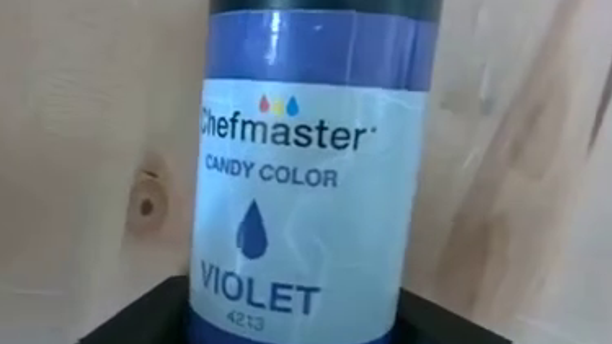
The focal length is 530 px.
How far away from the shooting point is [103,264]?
0.316ft

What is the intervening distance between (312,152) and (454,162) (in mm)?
41

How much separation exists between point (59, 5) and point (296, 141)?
0.051m

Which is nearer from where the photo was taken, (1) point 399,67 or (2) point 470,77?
(1) point 399,67

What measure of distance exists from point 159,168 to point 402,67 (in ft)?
0.153

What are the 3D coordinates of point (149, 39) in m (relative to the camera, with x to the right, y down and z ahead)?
(-0.028, -0.023, 0.092)

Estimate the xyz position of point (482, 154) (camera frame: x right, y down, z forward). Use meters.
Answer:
(0.032, -0.003, 0.105)

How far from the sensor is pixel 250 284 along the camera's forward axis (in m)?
0.076

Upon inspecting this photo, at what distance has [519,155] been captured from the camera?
0.106 meters

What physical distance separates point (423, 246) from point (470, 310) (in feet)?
0.056

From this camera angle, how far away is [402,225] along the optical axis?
3.23 inches

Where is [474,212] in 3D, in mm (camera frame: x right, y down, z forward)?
(32, 8, 107)

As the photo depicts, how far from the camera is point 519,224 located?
4.27 inches

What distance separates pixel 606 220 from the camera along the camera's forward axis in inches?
4.37

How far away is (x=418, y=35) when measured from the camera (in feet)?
0.252

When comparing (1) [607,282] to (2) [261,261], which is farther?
(1) [607,282]

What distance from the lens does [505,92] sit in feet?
0.341

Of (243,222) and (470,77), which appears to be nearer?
(243,222)

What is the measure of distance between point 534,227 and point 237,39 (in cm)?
7.0

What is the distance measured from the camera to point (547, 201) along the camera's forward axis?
0.356ft
